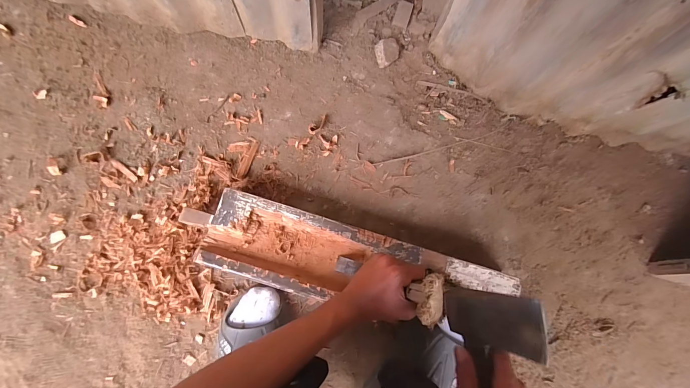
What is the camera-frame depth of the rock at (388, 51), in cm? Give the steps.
Opposite edges: (384, 38), (384, 68)
Real size across the view ≈ 6.1 cm
Size in the image = 68 − 38 = 30 px
Focal length ≈ 290 px
Depth = focal length × real size ÷ size in the image = 290 × 6.1 ÷ 30 = 59.0 cm
